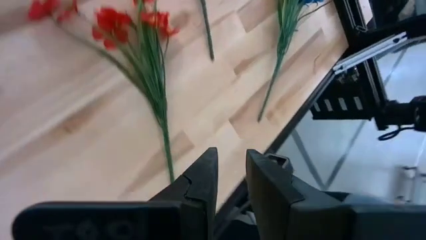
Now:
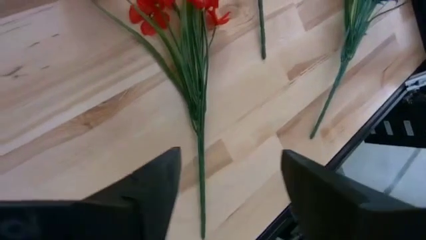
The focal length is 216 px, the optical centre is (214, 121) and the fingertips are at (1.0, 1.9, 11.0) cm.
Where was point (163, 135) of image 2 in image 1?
[134, 131]
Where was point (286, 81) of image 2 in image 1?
[233, 75]
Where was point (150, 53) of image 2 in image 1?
[114, 64]
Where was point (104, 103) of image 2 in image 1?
[80, 110]
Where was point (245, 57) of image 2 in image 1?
[197, 59]
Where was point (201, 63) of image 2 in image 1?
[159, 69]
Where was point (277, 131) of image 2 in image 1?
[230, 119]
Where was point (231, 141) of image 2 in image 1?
[192, 131]
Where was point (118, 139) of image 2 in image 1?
[96, 139]
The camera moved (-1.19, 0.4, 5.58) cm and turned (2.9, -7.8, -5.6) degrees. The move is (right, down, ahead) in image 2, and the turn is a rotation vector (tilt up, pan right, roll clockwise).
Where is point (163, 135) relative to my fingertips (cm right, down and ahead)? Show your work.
In image 1: (134, 131)
Lens distortion: small
Corrected for the turn = (134, 131) rotated by (-2.9, 7.8, 5.6) degrees = (165, 135)
Disparity in x = 165 - 163 = 2 px, too small to triangulate
Depth by eye ≈ 21.8 cm
Right of the camera = (x - centre x) × depth / focal length = (163 - 214) × 21.8 / 216 = -5.1 cm
Down from the camera = (y - centre y) × depth / focal length = (135 - 121) × 21.8 / 216 = 1.4 cm
Offset = (right, down, depth) - fingertips = (-5.1, 1.4, 21.8) - (1.0, 1.9, 11.0) = (-6.1, -0.5, 10.8) cm
Between the fingers? no
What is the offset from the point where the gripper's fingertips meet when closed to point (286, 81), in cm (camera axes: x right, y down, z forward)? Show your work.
In image 1: (233, 75)
Lens distortion: small
Corrected for the turn = (233, 75) rotated by (-2.9, 7.8, 5.6) degrees = (267, 89)
Disparity in x = 267 - 286 = -19 px
Pixels from centre = 267 - 214 = 53 px
Depth = (focal length × move right - pixels from centre × move ahead) / disparity = (216 × (-1.19) - 53 × 5.58) / (-19) = (-257.04 - 295.74) / (-19) = -552.78 / (-19) = 29.1 cm
Right of the camera = (x - centre x) × depth / focal length = (286 - 214) × 29.1 / 216 = 9.7 cm
Down from the camera = (y - centre y) × depth / focal length = (81 - 121) × 29.1 / 216 = -5.4 cm
Offset = (right, down, depth) - fingertips = (9.7, -5.4, 29.1) - (1.0, 1.9, 11.0) = (8.7, -7.3, 18.1) cm
Between the fingers? no
